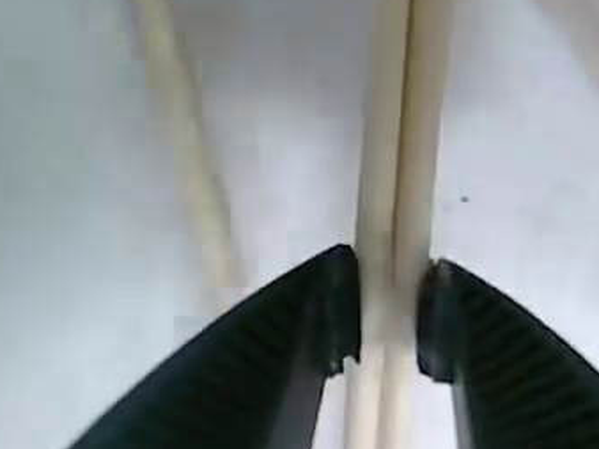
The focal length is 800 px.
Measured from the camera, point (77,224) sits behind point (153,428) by 6.8 cm.
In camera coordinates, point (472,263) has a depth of 16.7 cm.
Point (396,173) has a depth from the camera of 15.6 cm.
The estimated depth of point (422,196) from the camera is 15.9 cm.
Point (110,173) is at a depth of 16.2 cm.
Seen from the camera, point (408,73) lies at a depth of 15.4 cm.
